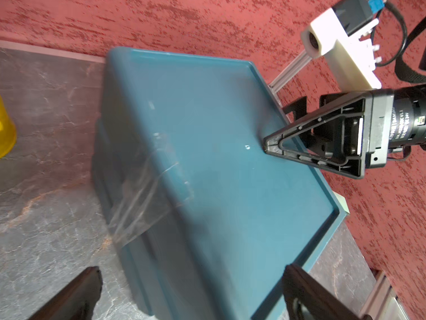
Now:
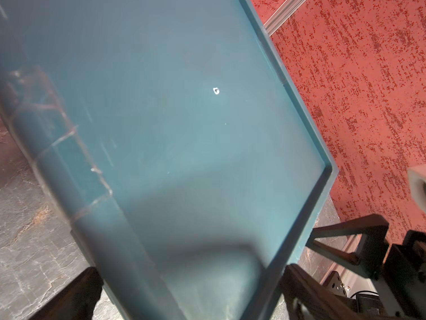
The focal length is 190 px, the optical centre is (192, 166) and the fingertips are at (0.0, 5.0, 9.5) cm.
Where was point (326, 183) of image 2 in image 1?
[334, 222]
